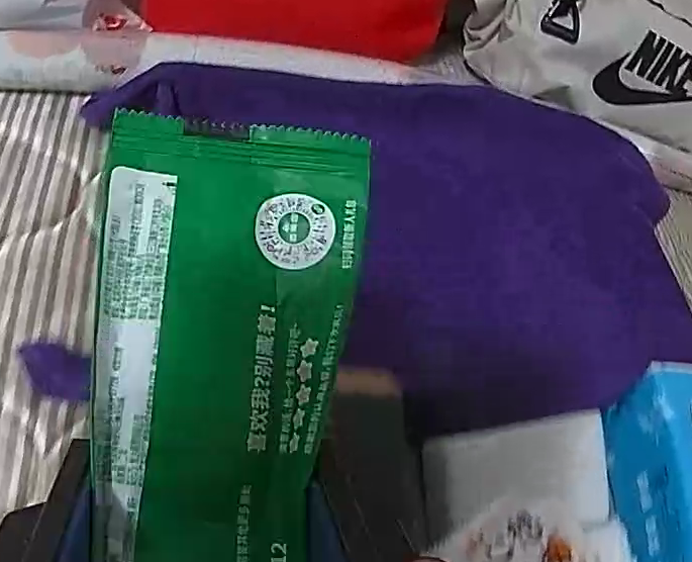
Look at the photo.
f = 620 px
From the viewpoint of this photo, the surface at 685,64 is 47.2 cm away.
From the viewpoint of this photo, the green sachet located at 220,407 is 10.1 cm away.
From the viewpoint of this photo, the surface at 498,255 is 37.2 cm away.
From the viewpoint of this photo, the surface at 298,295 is 10.4 cm away.
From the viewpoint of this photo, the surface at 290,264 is 10.3 cm away.
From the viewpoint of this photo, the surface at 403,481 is 20.1 cm away.
